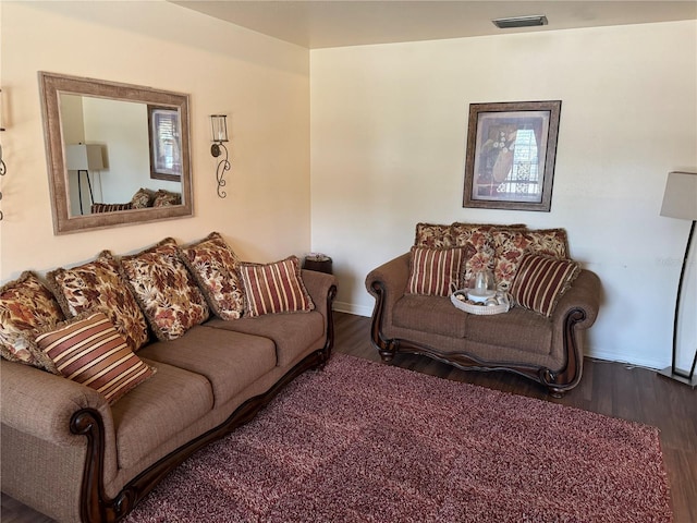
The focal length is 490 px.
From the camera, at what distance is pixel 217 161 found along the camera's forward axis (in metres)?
3.64

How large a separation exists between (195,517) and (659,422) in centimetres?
263

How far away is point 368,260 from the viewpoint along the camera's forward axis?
15.5 ft

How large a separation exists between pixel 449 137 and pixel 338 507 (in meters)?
3.03

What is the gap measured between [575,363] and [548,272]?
2.06 feet

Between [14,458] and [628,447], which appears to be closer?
[14,458]

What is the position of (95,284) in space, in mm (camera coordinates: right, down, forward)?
(-1306, 121, 2529)

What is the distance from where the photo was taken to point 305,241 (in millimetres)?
4852

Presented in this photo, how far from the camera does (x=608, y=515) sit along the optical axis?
214 centimetres

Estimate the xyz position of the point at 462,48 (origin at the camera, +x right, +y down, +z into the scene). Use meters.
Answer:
(0.92, -1.71, 3.95)

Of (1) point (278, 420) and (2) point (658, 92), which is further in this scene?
(2) point (658, 92)

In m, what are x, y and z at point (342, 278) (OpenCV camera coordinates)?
(-0.06, 0.17, 4.87)

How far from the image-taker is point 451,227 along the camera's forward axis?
13.3 feet

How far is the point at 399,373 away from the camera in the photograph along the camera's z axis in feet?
11.4

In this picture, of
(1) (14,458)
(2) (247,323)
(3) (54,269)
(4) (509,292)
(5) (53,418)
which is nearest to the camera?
(5) (53,418)

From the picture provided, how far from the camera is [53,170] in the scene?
2.55m

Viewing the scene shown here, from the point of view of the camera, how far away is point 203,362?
2.54 m

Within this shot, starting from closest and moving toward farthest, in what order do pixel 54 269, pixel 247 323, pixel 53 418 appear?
pixel 53 418 < pixel 54 269 < pixel 247 323

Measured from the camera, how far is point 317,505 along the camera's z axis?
7.14 ft

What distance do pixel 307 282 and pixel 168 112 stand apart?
145cm

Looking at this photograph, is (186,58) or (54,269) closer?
(54,269)

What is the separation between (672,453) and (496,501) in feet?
3.68

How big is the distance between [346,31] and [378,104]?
2.41 ft
